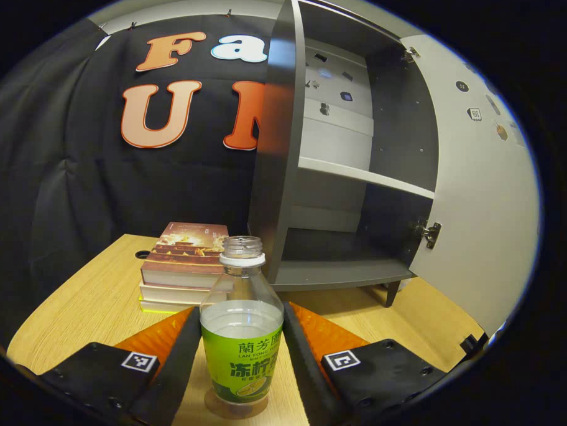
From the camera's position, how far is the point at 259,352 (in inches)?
3.98

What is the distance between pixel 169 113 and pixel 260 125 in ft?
1.145

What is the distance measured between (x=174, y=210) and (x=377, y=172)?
0.733m

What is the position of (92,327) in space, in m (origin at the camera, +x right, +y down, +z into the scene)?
(-0.337, 0.248, 0.174)

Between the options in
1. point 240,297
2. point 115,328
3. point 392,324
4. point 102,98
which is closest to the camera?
point 240,297

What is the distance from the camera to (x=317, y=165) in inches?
11.00

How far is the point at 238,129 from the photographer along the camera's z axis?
62.2 centimetres

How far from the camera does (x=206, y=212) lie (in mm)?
681

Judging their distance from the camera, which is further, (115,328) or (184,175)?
(184,175)

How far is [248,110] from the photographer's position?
2.001 feet

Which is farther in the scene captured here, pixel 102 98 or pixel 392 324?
pixel 102 98

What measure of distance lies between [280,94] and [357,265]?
429mm

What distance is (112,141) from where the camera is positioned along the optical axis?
0.522 metres

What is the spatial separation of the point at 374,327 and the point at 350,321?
70 millimetres

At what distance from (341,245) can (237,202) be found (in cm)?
39.3

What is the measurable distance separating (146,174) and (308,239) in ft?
2.023

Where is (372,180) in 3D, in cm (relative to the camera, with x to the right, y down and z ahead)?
(15.2, -6.0, 30.8)

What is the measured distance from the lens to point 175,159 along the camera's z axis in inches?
23.79

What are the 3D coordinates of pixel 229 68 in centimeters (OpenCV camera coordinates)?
(-16.5, -64.4, 56.4)

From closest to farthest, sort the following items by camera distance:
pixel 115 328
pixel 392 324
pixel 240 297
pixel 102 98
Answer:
pixel 240 297 < pixel 115 328 < pixel 392 324 < pixel 102 98

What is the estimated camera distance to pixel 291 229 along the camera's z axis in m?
0.572

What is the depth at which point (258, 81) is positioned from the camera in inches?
23.63
